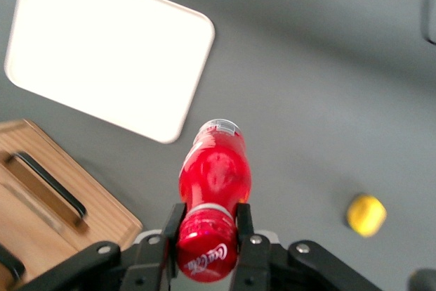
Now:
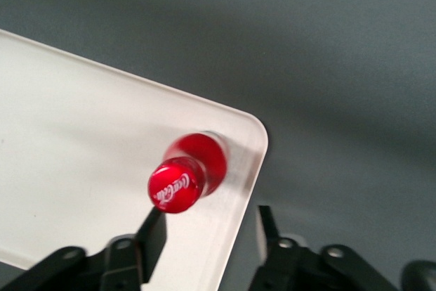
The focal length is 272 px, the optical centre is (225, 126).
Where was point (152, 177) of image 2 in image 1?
moved
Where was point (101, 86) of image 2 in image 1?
[116, 1]
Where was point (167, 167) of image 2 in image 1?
moved
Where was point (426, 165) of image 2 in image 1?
[319, 61]
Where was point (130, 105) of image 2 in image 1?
[134, 14]
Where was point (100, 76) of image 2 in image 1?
out of view
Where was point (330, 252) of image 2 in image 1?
on the gripper
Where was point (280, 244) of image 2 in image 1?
on the gripper
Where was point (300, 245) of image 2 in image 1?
on the gripper
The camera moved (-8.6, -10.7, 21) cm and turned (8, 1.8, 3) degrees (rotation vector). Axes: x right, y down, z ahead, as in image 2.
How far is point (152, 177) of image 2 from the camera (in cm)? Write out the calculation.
Same point in image 1: it moved, so can't triangulate
Depth: about 14.2 cm
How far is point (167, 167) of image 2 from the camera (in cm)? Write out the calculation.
Same point in image 1: it moved, so can't triangulate
Depth: about 14.2 cm
